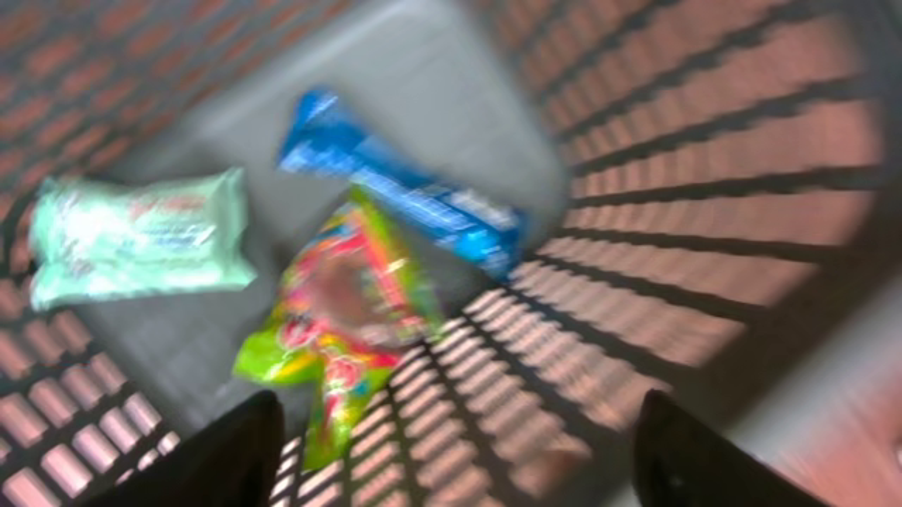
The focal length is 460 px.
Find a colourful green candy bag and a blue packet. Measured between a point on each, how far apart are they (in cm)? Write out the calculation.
Colourful green candy bag: at (355, 310), depth ≈ 31.6 cm
Blue packet: at (333, 148), depth ≈ 33.5 cm
Gap across the image ≈ 11.8 cm
Depth gap = 33.5 - 31.6 = 1.9 cm
Straight-line distance = √(gap across the image² + depth gap²) = √(11.8² + 1.9²) = 12.0 cm
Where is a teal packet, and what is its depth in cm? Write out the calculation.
Position in the image: (127, 241)
Edges: (133, 189), (144, 294)
Size in the image = √((144 - 133)² + (294 - 189)²) = 106 px
Physical size ≈ 7.2 cm
Depth = focal length · physical size / size in the image = 460 · 7.2 / 106 = 31.2 cm
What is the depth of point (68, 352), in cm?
29.8
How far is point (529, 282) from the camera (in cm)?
31.6
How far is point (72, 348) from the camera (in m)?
0.302
